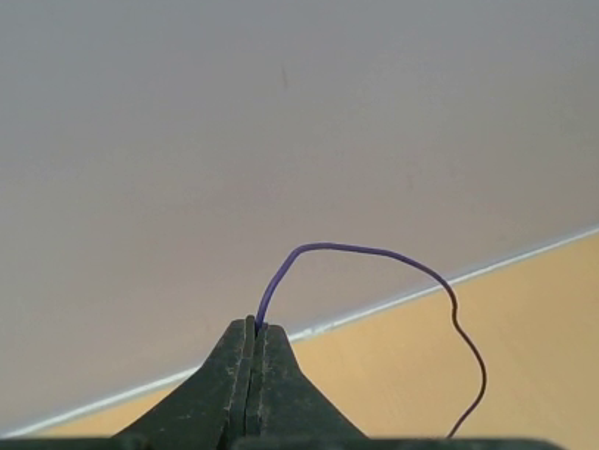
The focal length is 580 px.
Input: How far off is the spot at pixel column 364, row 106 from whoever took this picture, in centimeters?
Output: 49.7 cm
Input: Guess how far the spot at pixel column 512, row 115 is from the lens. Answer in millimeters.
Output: 560 mm
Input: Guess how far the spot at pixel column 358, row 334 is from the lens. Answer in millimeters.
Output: 670 mm
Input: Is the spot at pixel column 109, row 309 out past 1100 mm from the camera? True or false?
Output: False
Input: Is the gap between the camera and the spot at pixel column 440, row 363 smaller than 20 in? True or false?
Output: False
